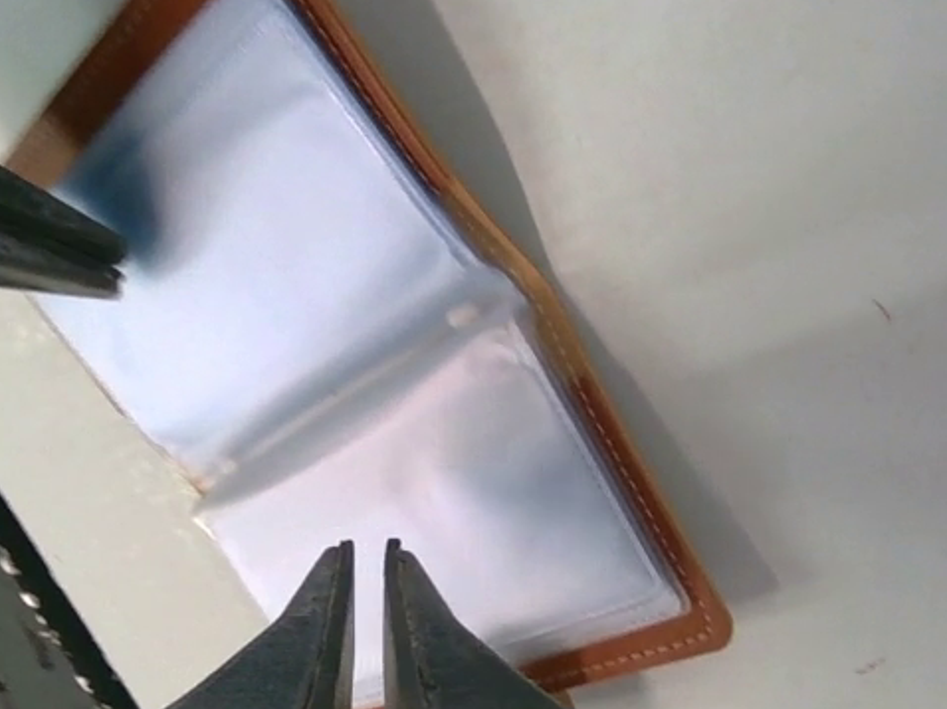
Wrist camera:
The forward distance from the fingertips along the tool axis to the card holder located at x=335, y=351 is 4cm.
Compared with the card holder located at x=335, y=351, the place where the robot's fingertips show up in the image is lower.
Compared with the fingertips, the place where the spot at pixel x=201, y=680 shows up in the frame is lower.
